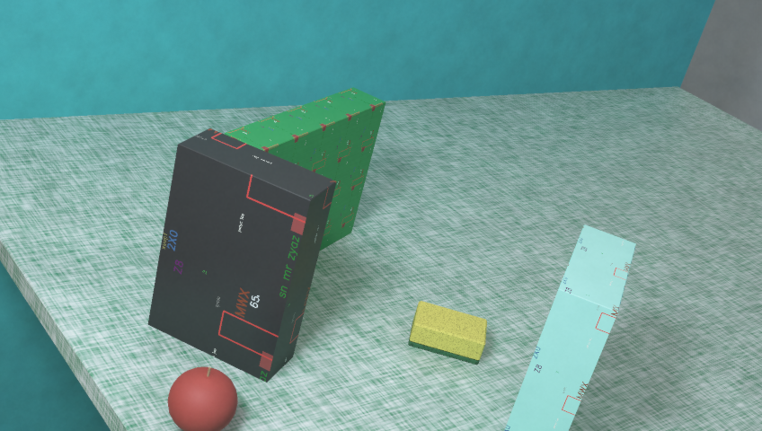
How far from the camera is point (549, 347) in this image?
3.327ft

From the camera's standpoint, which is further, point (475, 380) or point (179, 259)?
point (475, 380)

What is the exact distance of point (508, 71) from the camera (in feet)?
6.962

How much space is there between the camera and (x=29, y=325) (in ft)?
5.633

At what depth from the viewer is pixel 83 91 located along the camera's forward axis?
155.2 cm

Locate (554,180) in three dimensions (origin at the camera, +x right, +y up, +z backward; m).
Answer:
(0.311, 0.063, -1.809)

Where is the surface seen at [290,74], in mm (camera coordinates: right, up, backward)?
(-159, 247, -1779)

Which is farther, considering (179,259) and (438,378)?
(438,378)

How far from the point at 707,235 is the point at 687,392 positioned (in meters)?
0.529

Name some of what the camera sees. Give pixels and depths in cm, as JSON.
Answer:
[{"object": "box", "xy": [573, 333], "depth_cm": 100.0}]

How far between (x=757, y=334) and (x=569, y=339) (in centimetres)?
60.3

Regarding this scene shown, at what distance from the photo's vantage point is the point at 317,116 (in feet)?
4.121

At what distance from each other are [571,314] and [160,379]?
432 mm

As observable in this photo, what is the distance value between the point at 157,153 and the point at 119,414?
600 mm

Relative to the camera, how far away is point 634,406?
1239 mm

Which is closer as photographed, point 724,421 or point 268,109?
point 724,421

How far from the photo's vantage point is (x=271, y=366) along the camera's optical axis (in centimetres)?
109.8

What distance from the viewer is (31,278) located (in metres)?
1.168
